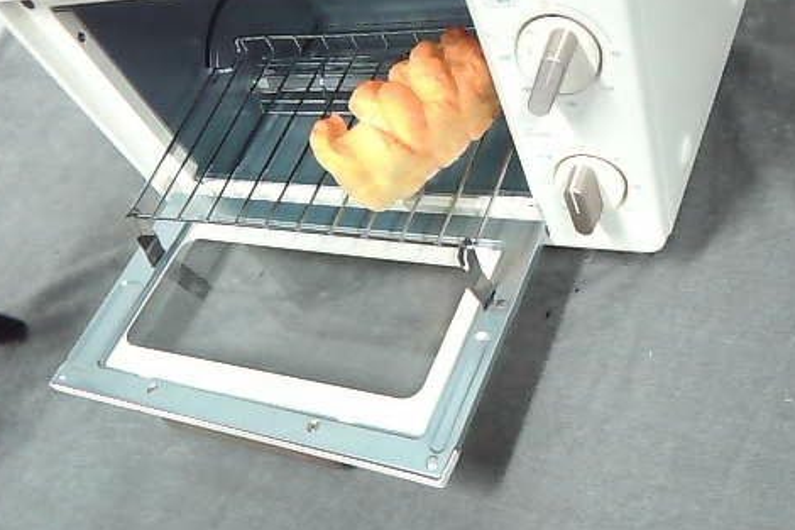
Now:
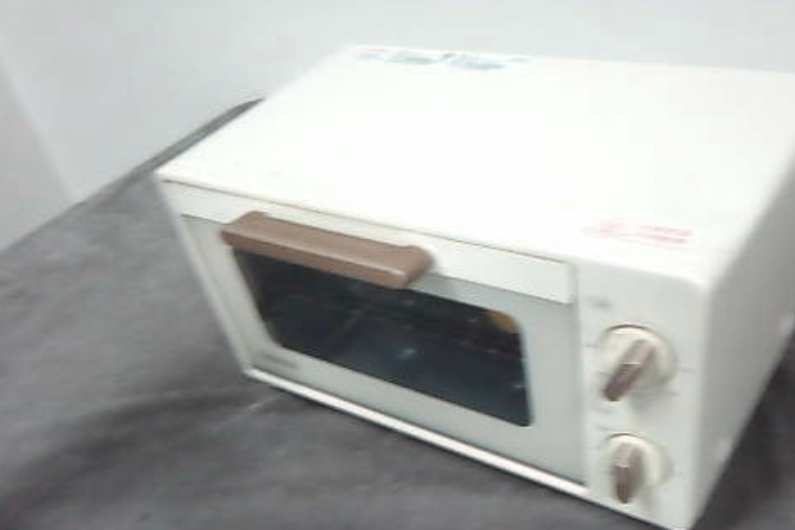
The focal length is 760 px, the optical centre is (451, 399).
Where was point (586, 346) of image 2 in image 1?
[500, 59]
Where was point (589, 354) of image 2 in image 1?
[506, 69]
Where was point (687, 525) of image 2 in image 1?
[660, 243]
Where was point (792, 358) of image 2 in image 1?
[751, 36]
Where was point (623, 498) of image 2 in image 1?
[584, 230]
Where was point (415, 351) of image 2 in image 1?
hidden
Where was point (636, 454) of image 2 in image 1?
[588, 175]
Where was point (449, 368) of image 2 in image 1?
hidden
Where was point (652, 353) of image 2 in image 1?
[570, 42]
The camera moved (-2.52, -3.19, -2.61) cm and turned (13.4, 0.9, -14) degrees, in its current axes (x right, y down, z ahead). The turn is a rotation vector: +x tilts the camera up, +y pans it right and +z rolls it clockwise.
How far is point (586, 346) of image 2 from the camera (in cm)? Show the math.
Same point in image 1: (500, 59)
Lens distortion: small
Without the rotation = (500, 59) rotated by (-13.4, -0.9, 14) degrees = (540, 273)
Shift in y = 273 - 346 = -73 px
Pixels from centre = 273 - 399 = -126 px
Depth = (focal length · move down - pixels from centre · move ahead) / shift = (760 · (-3.19) - (-126) · (-2.61)) / (-73) = (-2424.4 - 328.86) / (-73) = -2753.26 / (-73) = 37.7 cm
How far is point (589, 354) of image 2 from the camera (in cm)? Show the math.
Same point in image 1: (506, 69)
Lens distortion: small
Without the rotation = (506, 69) rotated by (-13.4, -0.9, 14) degrees = (543, 282)
Shift in y = 282 - 354 = -72 px
Pixels from centre = 282 - 399 = -117 px
Depth = (focal length · move down - pixels from centre · move ahead) / shift = (760 · (-3.19) - (-117) · (-2.61)) / (-72) = (-2424.4 - 305.37) / (-72) = -2729.77 / (-72) = 37.9 cm
